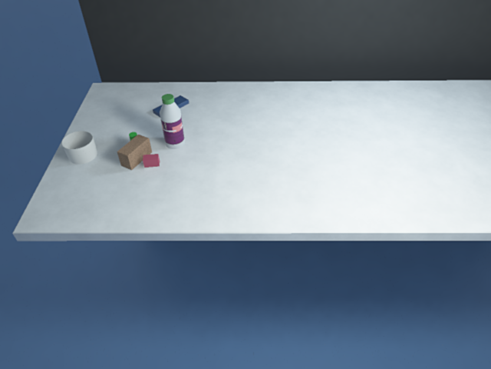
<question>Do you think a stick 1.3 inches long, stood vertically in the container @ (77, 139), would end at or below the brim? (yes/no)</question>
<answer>Yes.</answer>
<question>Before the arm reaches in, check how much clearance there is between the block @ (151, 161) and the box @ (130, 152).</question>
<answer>0.3 inches.</answer>
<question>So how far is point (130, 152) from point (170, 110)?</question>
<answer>5.7 inches.</answer>
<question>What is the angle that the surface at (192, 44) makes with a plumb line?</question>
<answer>0°.</answer>
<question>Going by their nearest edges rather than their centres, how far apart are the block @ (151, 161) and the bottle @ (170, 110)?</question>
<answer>2.1 inches.</answer>
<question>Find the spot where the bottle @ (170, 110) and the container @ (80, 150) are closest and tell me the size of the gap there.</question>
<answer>7.0 inches.</answer>
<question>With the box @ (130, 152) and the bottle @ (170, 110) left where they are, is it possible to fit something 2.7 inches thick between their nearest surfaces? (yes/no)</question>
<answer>No.</answer>
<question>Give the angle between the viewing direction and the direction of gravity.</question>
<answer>46°.</answer>
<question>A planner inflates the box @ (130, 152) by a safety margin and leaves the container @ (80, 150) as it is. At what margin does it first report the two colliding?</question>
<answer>3.2 inches.</answer>
